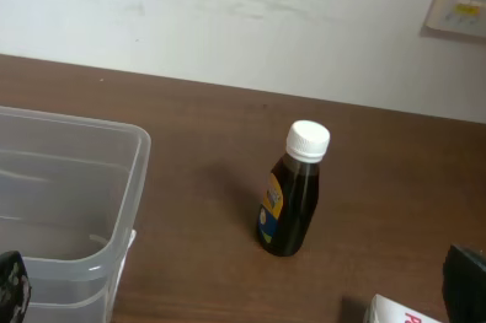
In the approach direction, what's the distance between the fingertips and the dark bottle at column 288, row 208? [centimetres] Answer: 18.7 cm
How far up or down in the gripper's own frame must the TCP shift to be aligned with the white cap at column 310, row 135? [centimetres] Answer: 5.6 cm down
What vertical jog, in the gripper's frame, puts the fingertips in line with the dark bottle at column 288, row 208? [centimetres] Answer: 11.6 cm down
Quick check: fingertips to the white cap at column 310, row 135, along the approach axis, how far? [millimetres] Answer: 194 mm
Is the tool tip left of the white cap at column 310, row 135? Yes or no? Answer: yes
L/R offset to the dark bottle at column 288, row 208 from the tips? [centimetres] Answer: 5.2 cm to the right
